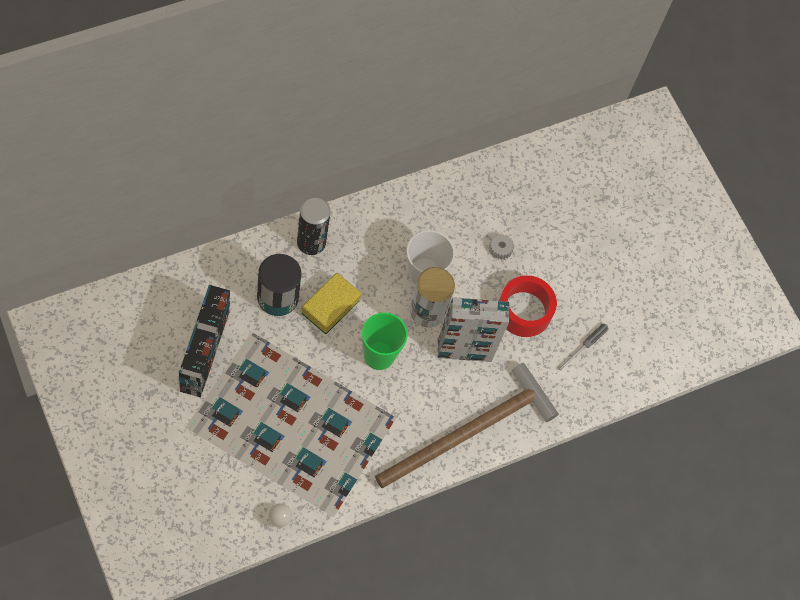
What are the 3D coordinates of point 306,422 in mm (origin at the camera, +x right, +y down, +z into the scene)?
(-161, 211, 2643)

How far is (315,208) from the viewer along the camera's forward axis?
266.0cm

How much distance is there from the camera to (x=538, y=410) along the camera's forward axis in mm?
2685

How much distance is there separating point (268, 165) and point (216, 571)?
2.444ft

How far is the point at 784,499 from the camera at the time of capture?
3.377 m

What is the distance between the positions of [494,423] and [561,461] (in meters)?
0.732

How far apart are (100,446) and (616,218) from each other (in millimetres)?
1033

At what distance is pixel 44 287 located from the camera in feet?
9.359

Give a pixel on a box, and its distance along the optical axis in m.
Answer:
(204, 341), 2.582 m

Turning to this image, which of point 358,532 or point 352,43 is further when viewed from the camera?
point 358,532

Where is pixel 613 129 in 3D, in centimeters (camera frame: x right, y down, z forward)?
(41.0, -32.8, 294.7)

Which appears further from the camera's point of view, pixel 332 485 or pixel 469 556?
pixel 469 556

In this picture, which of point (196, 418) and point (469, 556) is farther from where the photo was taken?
point (469, 556)

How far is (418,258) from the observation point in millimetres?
2783

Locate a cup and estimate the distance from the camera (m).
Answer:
[383, 340], 2.707 m

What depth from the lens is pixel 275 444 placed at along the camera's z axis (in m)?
2.621

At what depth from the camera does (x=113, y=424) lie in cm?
260.5

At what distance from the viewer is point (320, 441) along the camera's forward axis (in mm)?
2631

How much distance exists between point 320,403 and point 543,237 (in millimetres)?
530
